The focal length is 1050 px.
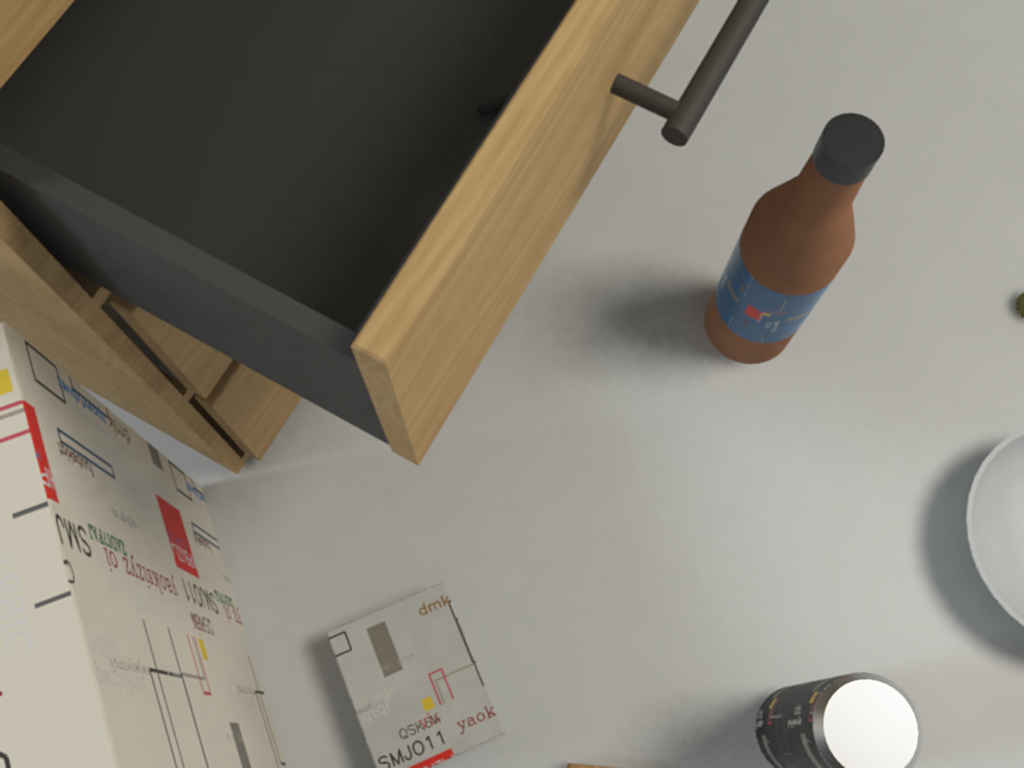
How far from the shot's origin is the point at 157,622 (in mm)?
470

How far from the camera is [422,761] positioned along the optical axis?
0.60m

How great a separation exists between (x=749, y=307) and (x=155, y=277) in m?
0.38

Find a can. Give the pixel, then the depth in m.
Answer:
[840,724], 0.507 m

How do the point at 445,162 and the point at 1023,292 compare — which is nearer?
the point at 445,162

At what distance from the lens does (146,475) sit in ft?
1.80

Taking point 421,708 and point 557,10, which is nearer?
point 557,10

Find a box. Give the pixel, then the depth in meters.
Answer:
(415,682), 0.614 meters

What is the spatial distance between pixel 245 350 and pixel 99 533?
109 millimetres

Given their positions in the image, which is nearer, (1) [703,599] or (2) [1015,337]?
(1) [703,599]

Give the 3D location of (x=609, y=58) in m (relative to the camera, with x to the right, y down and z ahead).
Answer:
(0.034, -0.115, 0.370)

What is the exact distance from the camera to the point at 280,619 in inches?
25.72

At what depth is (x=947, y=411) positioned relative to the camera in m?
0.70

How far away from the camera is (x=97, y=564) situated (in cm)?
41.7

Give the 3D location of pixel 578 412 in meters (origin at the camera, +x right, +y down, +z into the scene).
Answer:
(0.044, 0.019, 0.698)

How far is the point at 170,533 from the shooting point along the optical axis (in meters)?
0.55

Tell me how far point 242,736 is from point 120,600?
0.499 feet

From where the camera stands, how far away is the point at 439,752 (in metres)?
0.60

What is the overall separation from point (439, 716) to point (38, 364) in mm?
306
